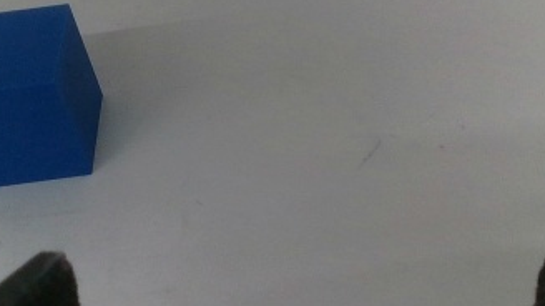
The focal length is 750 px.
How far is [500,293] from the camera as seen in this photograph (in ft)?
0.840

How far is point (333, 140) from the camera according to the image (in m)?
0.312

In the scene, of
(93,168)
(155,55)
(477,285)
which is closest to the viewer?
(477,285)

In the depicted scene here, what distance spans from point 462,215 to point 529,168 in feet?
0.118

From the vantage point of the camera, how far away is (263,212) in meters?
0.289

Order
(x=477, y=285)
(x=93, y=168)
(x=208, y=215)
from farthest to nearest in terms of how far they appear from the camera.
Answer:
(x=93, y=168)
(x=208, y=215)
(x=477, y=285)

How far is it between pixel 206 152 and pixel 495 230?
0.118 m

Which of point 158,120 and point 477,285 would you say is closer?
point 477,285

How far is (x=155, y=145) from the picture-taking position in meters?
0.319

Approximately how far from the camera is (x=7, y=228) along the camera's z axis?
0.295 metres

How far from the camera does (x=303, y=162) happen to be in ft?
0.999

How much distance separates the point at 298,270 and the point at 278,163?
5.3cm

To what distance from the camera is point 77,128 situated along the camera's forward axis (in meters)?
0.294

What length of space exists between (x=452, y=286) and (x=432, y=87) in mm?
102

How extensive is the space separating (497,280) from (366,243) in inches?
1.81

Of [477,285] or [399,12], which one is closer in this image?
[477,285]

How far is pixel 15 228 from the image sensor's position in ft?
0.967

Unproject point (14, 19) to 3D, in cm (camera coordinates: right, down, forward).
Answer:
(-10.4, -5.4, 30.1)

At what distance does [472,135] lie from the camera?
0.307 metres

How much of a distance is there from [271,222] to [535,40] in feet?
0.510

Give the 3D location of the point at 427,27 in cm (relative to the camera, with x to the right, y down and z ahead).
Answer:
(7.5, -6.0, 35.9)

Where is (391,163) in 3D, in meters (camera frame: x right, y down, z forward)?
(0.047, 0.004, 0.300)
